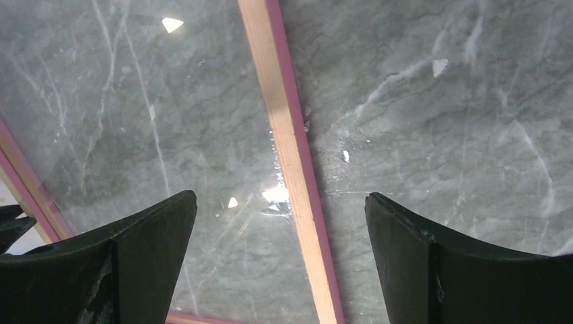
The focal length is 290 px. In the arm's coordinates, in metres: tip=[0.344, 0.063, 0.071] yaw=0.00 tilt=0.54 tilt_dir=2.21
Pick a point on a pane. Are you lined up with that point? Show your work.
Pane: at (134, 114)
Where the gripper would land: (313, 152)
Offset right in the image: about -0.150 m
Offset up in the image: about 0.014 m
Image right, in the arm's axes = (cos(yaw), sin(yaw)) = (cos(0.00), sin(0.00)) = (1.000, 0.000)
Image up, in the arm's axes = (-sin(yaw), cos(yaw)) = (0.000, 1.000)
Move = offset right * image right + offset up * image up = -0.150 * (1.000, 0.000) + 0.014 * (0.000, 1.000) = (-0.150, 0.014) m
Goal = tip + move = (0.344, 0.063) + (-0.150, 0.014) = (0.194, 0.077) m
Distance to move = sqrt((-0.150)^2 + 0.014^2) = 0.151 m
Lined up (within 0.02 m)? 0.151 >= 0.02, so no
